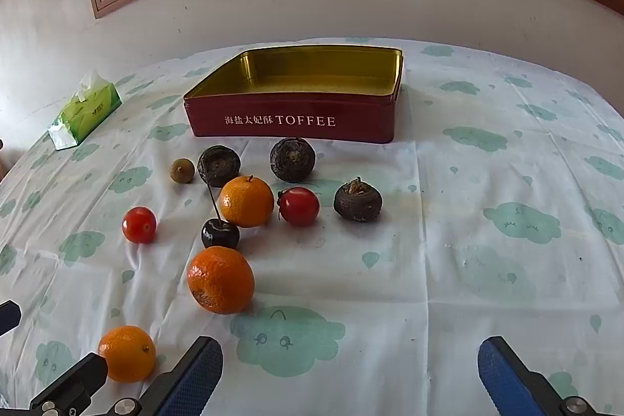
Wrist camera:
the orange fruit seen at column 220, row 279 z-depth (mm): 160
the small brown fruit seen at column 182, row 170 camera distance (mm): 250
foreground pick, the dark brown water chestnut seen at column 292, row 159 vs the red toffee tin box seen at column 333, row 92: dark brown water chestnut
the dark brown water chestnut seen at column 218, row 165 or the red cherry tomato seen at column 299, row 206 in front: red cherry tomato
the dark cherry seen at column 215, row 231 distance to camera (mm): 197
